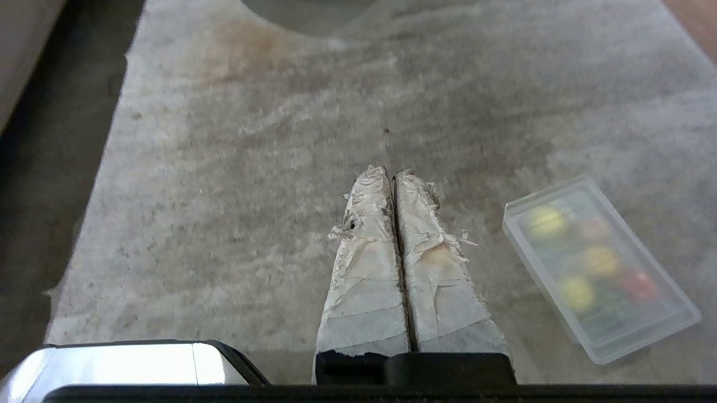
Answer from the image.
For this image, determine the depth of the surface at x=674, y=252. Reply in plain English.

Close to 65.9 cm.

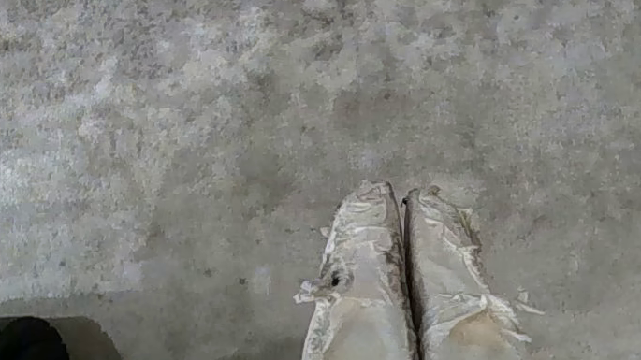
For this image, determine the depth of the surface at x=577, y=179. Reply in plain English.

Close to 49.0 cm.

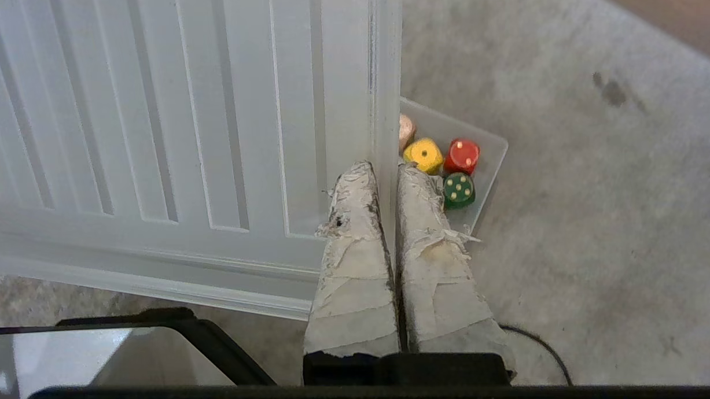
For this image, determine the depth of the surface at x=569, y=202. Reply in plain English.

Close to 62.0 cm.

